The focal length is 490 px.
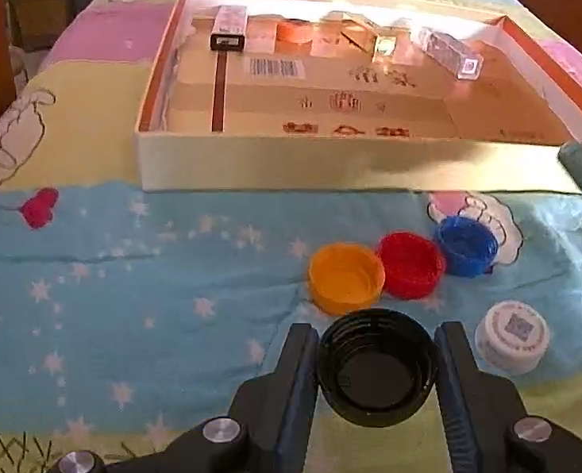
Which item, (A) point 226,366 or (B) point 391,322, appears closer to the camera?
(B) point 391,322

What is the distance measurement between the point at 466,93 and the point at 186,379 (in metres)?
0.275

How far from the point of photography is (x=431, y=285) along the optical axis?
0.646 feet

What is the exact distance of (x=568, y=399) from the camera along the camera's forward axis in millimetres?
167

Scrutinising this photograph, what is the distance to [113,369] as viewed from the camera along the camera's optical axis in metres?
0.165

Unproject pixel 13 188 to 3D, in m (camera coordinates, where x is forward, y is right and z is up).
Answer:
(0.221, -0.144, 0.022)

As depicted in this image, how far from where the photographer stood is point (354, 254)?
0.201 m

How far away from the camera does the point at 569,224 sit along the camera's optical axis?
241mm

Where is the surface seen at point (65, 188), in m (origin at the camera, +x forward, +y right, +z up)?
(0.225, -0.114, 0.022)

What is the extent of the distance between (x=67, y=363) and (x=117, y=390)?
22 mm

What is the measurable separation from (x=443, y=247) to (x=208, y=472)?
0.161 metres

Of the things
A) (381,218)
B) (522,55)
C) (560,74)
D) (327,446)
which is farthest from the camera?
(522,55)

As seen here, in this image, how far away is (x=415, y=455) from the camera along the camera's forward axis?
154 millimetres

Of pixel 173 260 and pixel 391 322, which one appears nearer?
pixel 391 322

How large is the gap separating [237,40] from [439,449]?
0.288 m

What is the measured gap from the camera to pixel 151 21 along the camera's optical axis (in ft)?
1.223

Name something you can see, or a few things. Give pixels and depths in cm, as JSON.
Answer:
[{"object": "bedspread", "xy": [82, 292], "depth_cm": 18.6}]

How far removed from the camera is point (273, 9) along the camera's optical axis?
1.262ft
